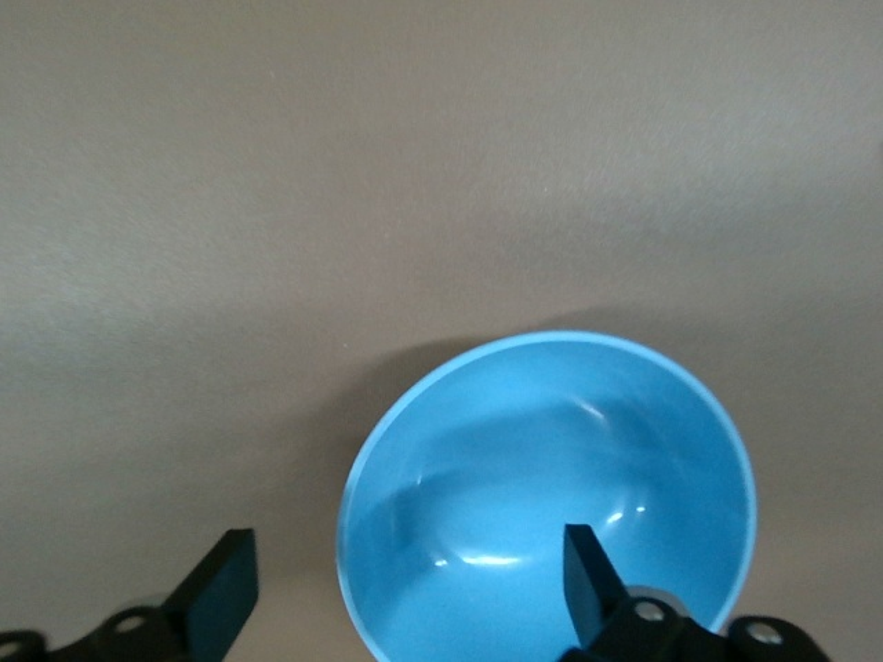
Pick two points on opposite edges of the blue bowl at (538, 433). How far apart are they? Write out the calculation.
Actual size ~ 13.1 cm
Edges: (338, 530), (748, 462)
Apparent size = sqrt((748 - 338)**2 + (530 - 462)**2) = 416 px
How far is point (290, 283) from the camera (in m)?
0.21
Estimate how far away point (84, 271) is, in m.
0.20
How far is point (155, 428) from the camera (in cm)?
21.1
